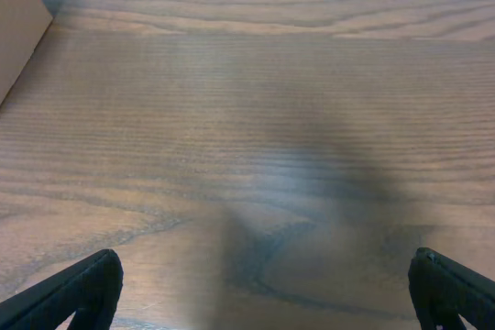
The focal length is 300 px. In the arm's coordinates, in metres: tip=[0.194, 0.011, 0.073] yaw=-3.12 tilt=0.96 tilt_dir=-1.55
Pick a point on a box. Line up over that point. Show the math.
Box: pixel (11, 22)
Where the gripper would land: (261, 302)
Gap right in the image ≈ -0.213 m
Gap up in the image ≈ 0.210 m
Image right, in the arm's axes = (cos(yaw), sin(yaw)) = (cos(-3.12), sin(-3.12)) = (-1.000, -0.022)
Image up, in the arm's axes = (-sin(yaw), cos(yaw)) = (0.022, -1.000)
Move = gap right × image right + gap up × image up = -0.213 × (-1.000, -0.022) + 0.210 × (0.022, -1.000) = (0.218, -0.205) m
Goal = tip + move = (0.194, 0.011) + (0.218, -0.205) = (0.412, -0.194) m
Length of the move = √(0.218² + (-0.205)²) = 0.299 m
Already lined up (within 0.02 m)? 0.299 ≥ 0.02, so no
